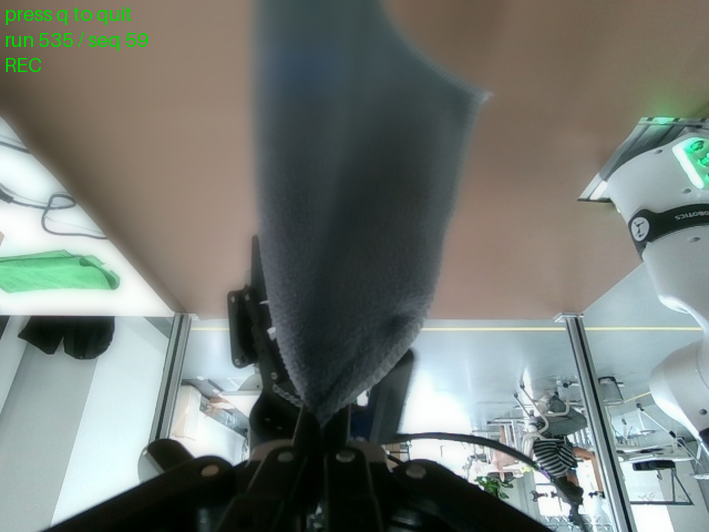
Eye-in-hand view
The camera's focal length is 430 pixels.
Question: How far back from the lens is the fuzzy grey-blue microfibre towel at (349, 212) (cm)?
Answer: That's 15.8 centimeters.

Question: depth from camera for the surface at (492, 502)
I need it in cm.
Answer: It's 9.8 centimeters away.

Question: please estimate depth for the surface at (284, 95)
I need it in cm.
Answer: Looks like 14.7 centimeters.

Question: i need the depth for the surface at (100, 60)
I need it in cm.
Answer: It's 53.1 centimeters away.

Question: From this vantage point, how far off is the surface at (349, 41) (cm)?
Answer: Depth: 15.2 centimeters.

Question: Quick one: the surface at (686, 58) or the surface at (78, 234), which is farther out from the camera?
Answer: Probably the surface at (78, 234).

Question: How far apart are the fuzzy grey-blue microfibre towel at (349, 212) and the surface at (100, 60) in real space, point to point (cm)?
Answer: I get 54.5 centimeters.

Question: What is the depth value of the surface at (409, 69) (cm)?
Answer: Its depth is about 16.5 centimeters.

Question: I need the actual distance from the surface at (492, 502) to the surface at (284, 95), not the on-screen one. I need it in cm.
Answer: Around 13.6 centimeters.

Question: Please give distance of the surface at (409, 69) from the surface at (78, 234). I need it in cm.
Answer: I'd say 91.5 centimeters.

